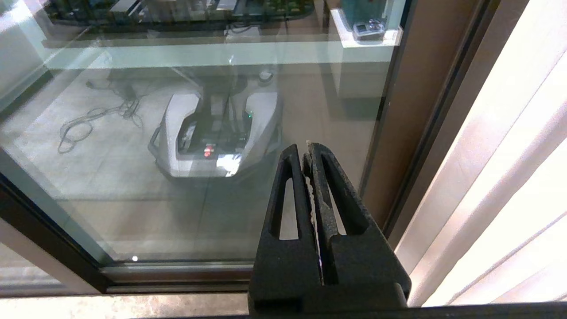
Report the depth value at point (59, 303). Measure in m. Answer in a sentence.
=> In camera coordinates, point (59, 303) has a depth of 1.101 m.
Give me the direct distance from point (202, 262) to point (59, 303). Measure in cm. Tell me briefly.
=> Straight-line distance, point (202, 262) to point (59, 303): 57.5 cm.
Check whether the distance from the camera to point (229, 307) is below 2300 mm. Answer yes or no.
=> yes
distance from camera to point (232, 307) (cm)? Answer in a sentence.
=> From where the picture was taken, point (232, 307) is about 109.5 cm away.
